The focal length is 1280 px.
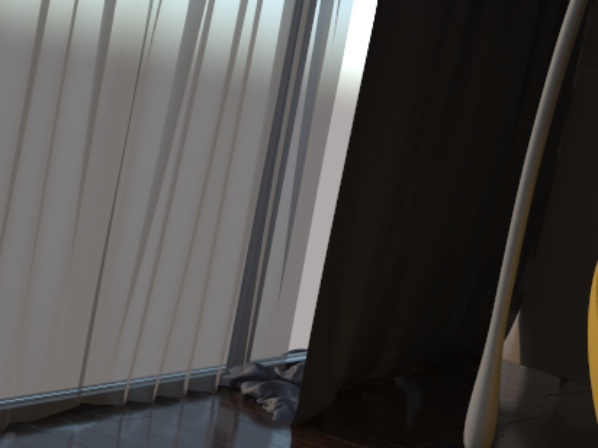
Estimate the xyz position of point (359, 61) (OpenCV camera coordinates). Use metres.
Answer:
(0.23, -0.62, 4.86)

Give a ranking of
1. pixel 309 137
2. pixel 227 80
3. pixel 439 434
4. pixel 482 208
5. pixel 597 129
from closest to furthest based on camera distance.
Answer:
pixel 227 80
pixel 439 434
pixel 309 137
pixel 482 208
pixel 597 129

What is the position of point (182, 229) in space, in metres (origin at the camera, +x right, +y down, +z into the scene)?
(-0.35, 0.02, 3.99)

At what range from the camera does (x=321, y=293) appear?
4.03 metres

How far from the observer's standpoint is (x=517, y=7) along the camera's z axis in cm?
496

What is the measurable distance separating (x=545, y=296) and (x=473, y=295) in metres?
0.51

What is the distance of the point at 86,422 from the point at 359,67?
5.92 ft

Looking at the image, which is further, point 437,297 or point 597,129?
point 597,129

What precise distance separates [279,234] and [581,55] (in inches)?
78.5

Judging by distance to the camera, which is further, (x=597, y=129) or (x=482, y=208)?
(x=597, y=129)

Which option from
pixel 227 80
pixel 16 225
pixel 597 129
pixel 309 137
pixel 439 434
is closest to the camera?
pixel 16 225

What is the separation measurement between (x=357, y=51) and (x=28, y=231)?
1799 mm

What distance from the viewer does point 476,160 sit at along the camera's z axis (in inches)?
198

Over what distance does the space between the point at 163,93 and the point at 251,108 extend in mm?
493

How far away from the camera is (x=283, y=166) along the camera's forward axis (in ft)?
14.6

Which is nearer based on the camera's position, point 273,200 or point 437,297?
point 273,200

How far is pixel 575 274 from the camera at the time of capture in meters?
5.66

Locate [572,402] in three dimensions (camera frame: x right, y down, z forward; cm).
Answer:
(111, 73, 515)

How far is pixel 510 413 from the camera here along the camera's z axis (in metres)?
4.73

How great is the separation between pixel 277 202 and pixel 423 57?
72 centimetres

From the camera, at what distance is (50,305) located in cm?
355

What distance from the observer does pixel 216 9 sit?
3.95 metres

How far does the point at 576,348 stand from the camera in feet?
18.5
